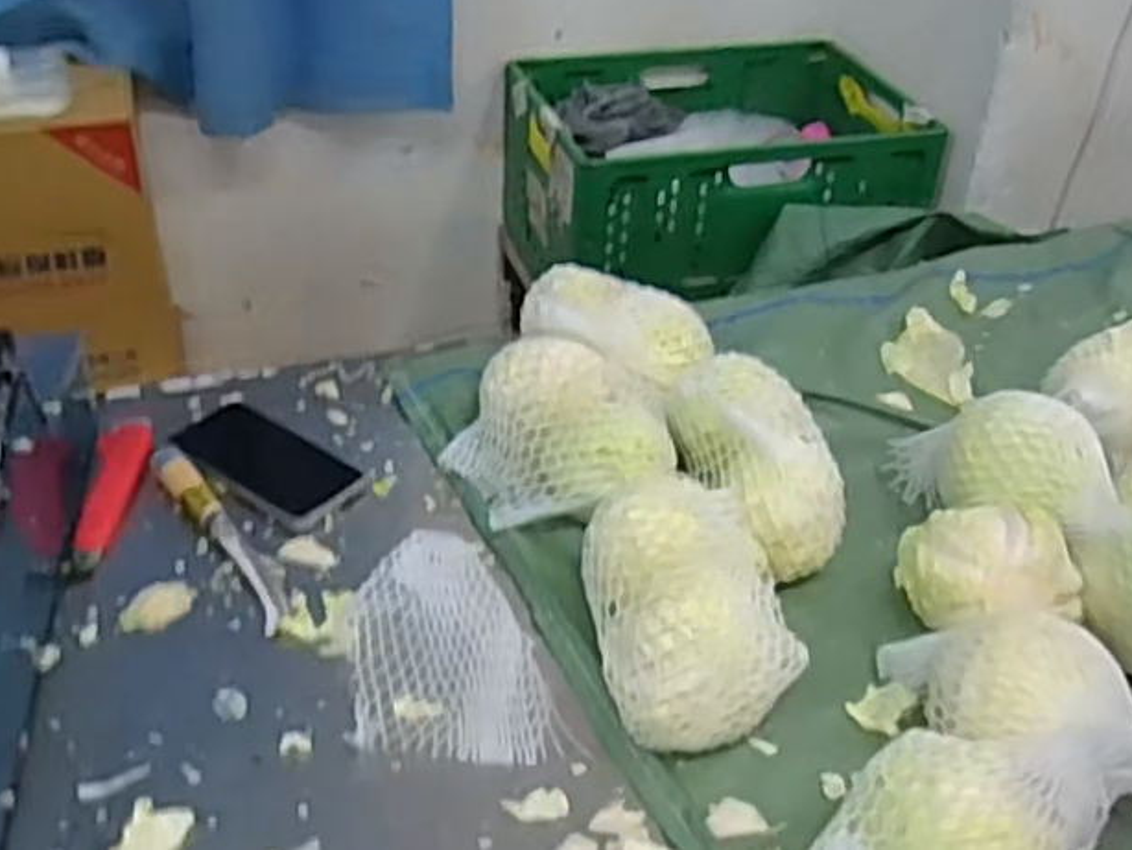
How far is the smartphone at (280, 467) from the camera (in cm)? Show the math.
Edges: (202, 417), (337, 506)
Physical size across the line of sight ≈ 13.1 cm
Size in pixels = √((337 - 202)² + (506 - 417)²) = 162 px
Focal length ≈ 1170 px
Depth = focal length · physical size / size in pixels = 1170 · 13.1 / 162 = 94.6 cm
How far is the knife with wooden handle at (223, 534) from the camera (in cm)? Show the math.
Edges: (158, 449), (280, 624)
Physical size across the line of sight ≈ 16.2 cm
Size in pixels = √((280 - 158)² + (624 - 449)²) = 213 px
Depth = focal length · physical size / size in pixels = 1170 · 16.2 / 213 = 89.0 cm
